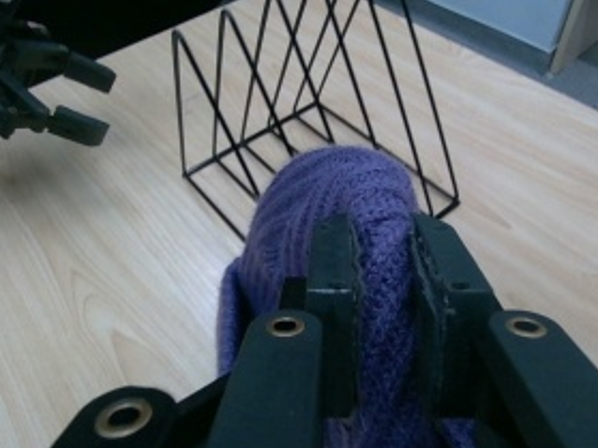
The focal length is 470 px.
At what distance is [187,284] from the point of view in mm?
365

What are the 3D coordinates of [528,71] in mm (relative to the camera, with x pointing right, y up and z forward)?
(729, 485, 1416)

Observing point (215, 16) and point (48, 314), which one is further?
point (215, 16)

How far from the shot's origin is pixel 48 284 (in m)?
0.379

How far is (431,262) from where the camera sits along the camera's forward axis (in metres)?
0.086

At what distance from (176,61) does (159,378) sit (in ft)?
0.794

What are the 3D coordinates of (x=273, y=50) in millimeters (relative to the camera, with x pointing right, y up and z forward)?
(-30, 207, 559)

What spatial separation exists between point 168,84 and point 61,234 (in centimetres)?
21.4

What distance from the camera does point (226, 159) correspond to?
44.8 cm

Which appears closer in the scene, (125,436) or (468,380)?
(125,436)

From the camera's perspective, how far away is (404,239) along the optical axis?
10.4cm

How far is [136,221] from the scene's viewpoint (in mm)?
411

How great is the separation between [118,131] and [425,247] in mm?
459

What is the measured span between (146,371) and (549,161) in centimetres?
37.4

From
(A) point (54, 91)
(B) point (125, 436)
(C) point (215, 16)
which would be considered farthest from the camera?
(C) point (215, 16)

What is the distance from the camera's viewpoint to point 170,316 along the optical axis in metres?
0.349

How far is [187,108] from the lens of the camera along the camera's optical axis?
505mm

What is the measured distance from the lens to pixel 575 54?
143.2cm

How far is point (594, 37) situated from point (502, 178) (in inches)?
57.10

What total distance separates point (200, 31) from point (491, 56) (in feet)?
3.990

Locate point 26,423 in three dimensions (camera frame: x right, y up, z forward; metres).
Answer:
(-0.172, -0.127, 0.311)

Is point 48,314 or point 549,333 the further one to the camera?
point 48,314

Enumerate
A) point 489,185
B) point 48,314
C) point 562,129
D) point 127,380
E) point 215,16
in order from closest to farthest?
point 127,380, point 48,314, point 489,185, point 562,129, point 215,16
